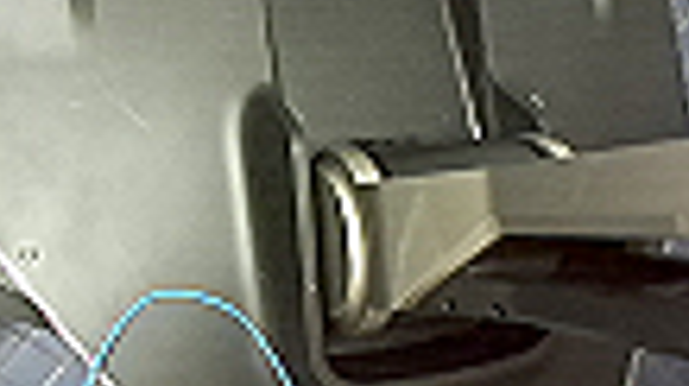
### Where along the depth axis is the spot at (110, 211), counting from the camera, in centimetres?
Approximately 35.6 cm.

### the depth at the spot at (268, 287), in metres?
Approximately 0.382 m.

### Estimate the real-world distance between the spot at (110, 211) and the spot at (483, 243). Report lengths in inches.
Approximately 9.2 in.

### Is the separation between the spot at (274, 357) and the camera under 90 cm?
Yep.

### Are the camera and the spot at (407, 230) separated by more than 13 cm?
Yep.

